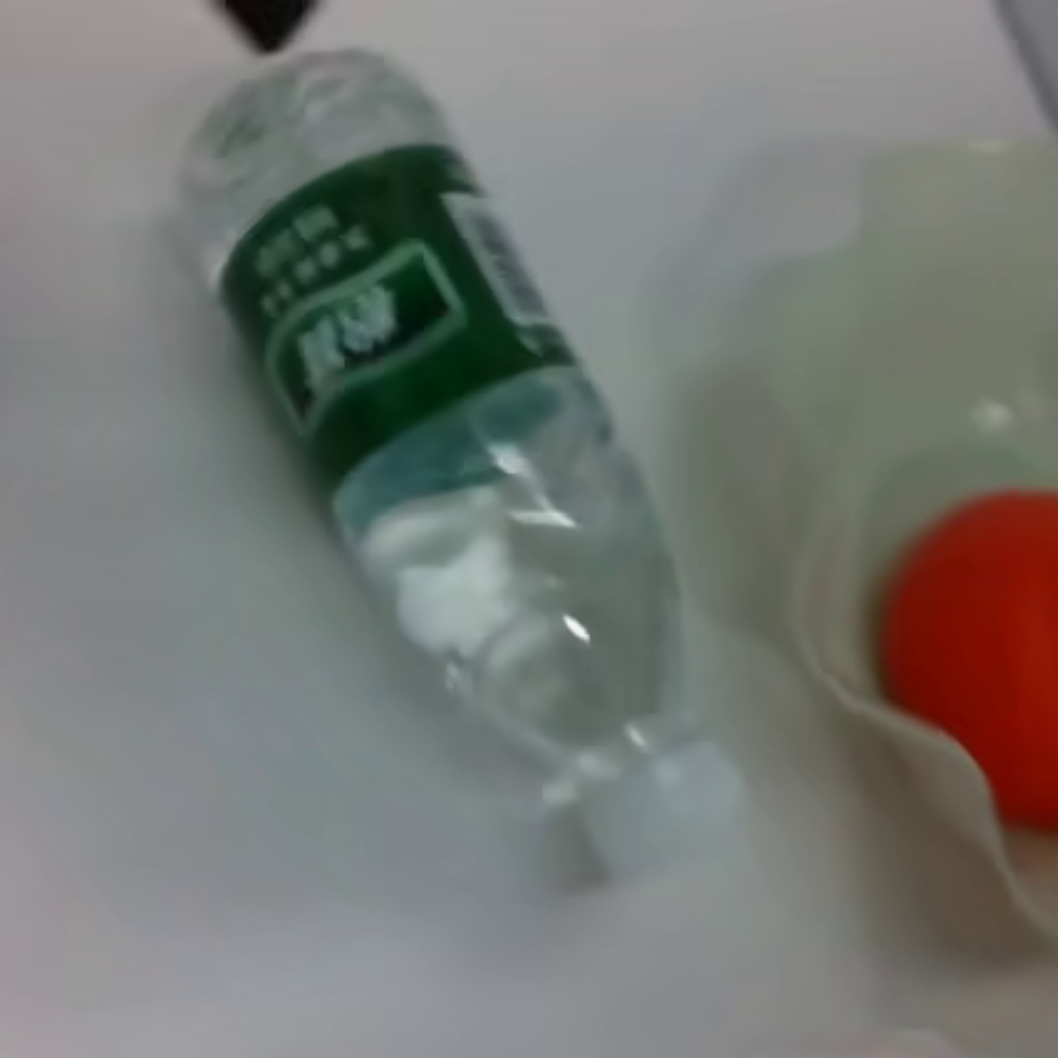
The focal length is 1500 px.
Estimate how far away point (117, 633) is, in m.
0.30
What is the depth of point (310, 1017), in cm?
28.9
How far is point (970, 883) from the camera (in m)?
0.36
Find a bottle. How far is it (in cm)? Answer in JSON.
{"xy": [439, 407], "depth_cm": 28.4}
